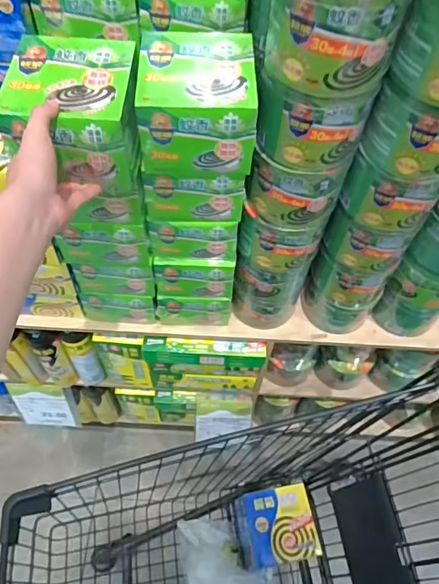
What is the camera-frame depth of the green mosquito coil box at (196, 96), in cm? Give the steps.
Edge pixels: (196, 32), (196, 177)
Real size across the view ≈ 17.5 cm
Size in the image = 177 - 32 = 145 px
Focal length ≈ 460 px
Depth = focal length · real size / size in the image = 460 · 17.5 / 145 = 55.5 cm
